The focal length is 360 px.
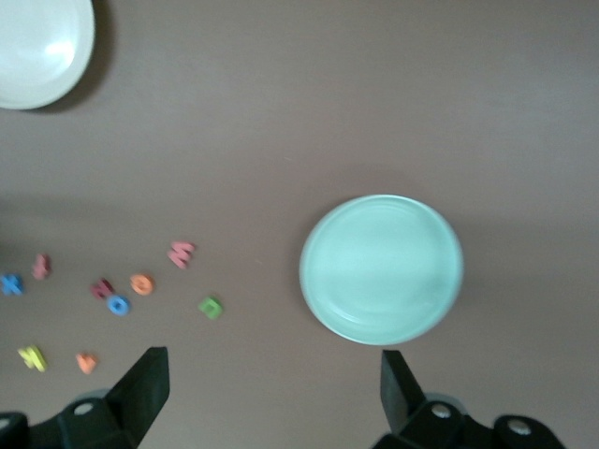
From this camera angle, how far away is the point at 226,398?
527mm

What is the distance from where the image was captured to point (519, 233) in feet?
1.513

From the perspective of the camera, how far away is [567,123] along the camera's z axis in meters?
0.432

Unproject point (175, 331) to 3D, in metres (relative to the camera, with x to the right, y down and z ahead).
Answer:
(-0.177, 0.148, 0.506)

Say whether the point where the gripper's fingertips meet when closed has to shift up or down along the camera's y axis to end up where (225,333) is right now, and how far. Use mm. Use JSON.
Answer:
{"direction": "down", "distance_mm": 90}

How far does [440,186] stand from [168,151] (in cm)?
34.2

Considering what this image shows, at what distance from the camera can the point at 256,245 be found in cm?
47.5

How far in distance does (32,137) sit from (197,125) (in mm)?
213

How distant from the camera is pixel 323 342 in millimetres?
503

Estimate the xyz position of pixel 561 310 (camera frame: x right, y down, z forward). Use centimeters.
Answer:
(34.8, 11.3, 48.2)

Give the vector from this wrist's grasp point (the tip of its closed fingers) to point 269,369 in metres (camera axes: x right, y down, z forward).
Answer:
(-0.036, 0.144, 0.351)

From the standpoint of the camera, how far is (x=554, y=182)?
17.58 inches

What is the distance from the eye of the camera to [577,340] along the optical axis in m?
0.491

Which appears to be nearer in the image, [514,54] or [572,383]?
[514,54]

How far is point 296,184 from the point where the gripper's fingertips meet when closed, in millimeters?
313

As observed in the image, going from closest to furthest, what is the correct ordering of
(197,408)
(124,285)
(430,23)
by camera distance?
(430,23), (124,285), (197,408)

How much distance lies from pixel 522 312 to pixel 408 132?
29.0cm

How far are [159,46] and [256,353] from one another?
0.415 m

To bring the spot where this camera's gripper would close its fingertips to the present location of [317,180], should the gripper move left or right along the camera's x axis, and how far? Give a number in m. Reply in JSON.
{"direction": "right", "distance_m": 0.031}

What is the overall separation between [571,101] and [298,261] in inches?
15.06

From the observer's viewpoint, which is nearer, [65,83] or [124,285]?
[65,83]

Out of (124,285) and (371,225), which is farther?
(124,285)

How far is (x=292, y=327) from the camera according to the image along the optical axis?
49.9 centimetres

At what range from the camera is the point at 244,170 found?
45.4 centimetres

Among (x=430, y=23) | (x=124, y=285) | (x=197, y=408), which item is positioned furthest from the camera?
(x=197, y=408)

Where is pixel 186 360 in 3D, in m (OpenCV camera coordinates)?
(-0.165, 0.193, 0.515)

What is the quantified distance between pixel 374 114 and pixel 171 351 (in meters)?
0.422
